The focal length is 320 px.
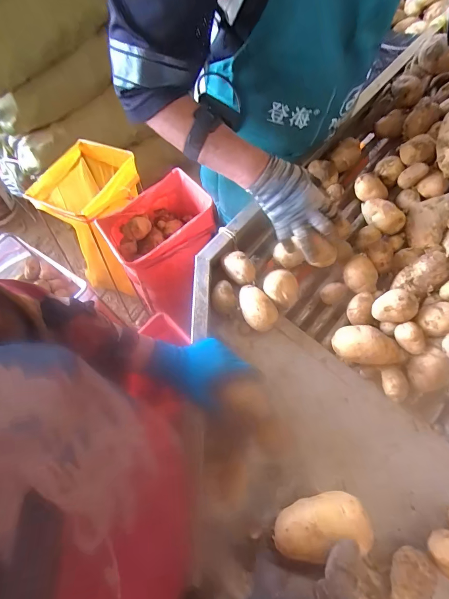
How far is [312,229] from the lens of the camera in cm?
50.1

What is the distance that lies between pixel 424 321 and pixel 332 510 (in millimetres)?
322

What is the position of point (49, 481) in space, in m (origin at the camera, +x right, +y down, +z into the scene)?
(-0.107, 0.111, 0.193)

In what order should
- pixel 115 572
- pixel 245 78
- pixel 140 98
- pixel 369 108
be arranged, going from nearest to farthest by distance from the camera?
1. pixel 115 572
2. pixel 140 98
3. pixel 245 78
4. pixel 369 108

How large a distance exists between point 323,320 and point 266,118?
0.37 metres

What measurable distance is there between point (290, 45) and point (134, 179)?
67.4cm

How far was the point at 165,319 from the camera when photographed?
27.47 inches

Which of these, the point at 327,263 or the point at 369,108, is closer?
the point at 327,263

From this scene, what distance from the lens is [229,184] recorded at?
71.8 cm

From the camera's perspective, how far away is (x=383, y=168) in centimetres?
63.8

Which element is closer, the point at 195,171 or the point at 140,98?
the point at 140,98

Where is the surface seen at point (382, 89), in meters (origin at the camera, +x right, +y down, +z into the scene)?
(0.348, -0.462, 0.699)

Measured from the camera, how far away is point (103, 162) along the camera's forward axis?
3.415ft

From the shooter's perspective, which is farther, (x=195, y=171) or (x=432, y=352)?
(x=195, y=171)

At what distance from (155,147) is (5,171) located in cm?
75.3

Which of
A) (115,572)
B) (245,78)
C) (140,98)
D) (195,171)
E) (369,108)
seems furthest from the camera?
(195,171)

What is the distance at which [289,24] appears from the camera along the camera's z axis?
42.1 cm

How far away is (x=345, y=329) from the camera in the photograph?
1.656 ft

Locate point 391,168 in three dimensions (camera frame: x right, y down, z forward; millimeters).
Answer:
(330, -258, 627)

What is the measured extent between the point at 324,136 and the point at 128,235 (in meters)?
0.57

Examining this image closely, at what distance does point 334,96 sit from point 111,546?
64.5 centimetres

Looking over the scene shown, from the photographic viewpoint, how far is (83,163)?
3.574 ft

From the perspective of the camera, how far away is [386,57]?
2.972 ft
